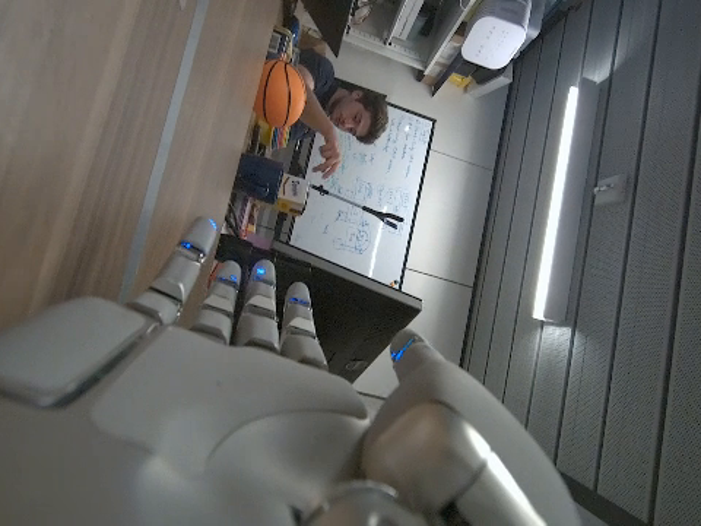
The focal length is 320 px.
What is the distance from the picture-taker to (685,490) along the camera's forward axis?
1.145 metres

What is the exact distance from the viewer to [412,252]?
7.942 ft

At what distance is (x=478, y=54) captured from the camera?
79.02 inches

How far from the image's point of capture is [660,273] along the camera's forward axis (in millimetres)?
1385

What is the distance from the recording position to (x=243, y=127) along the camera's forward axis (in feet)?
1.553

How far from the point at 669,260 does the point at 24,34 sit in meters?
1.856

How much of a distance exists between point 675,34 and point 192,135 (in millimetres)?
2219

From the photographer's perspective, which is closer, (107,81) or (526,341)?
(107,81)

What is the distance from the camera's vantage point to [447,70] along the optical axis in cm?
234.0

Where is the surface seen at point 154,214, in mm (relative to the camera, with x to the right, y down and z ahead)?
(-149, -34, 235)

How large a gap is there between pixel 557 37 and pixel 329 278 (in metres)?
2.564

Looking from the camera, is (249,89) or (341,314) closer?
(249,89)

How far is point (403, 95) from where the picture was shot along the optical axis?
2498mm

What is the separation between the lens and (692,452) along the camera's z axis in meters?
1.155

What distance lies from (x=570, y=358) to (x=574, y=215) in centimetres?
68.4

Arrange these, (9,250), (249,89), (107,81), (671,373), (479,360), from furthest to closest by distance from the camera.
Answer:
(479,360)
(671,373)
(249,89)
(107,81)
(9,250)

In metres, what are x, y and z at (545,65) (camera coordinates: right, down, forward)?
(1.329, -1.256, 2.370)

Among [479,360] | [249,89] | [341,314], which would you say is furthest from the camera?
[479,360]

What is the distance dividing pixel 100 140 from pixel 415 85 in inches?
106.66

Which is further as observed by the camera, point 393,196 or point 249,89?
point 393,196

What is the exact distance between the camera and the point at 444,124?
254.7 centimetres

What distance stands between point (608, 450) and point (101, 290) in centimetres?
183.2

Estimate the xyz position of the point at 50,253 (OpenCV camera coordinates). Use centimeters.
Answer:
(-14.0, -0.4, 14.0)
